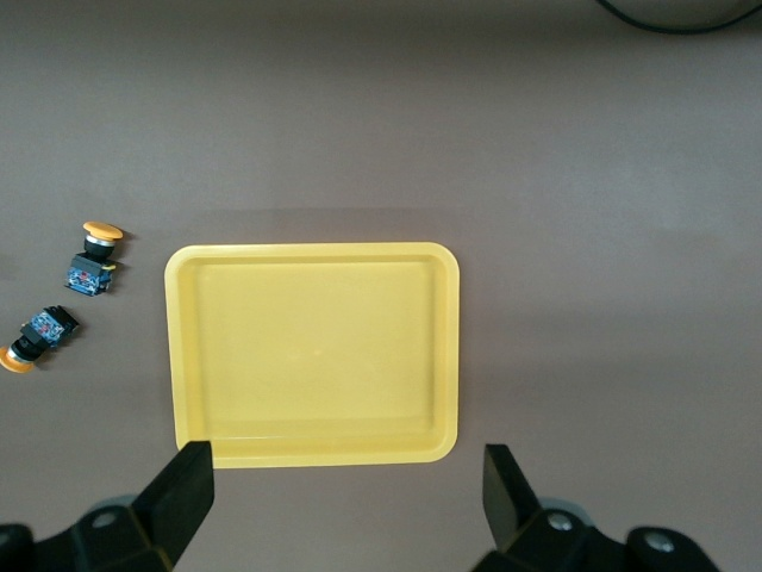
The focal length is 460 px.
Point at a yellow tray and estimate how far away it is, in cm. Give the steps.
Position in the image: (313, 352)
Edges: (170, 357), (457, 352)
Size in the image = √((457 - 170)² + (357 - 352)²) = 287 px
Real size ≈ 34.0 cm
Distance from the camera = focal length · real size / size in the image = 460 · 34.0 / 287 = 54.5 cm
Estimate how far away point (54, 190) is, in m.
0.527
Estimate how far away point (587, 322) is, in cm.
57.1
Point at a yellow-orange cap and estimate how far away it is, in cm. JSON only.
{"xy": [101, 231], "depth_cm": 50.6}
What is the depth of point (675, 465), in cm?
59.8
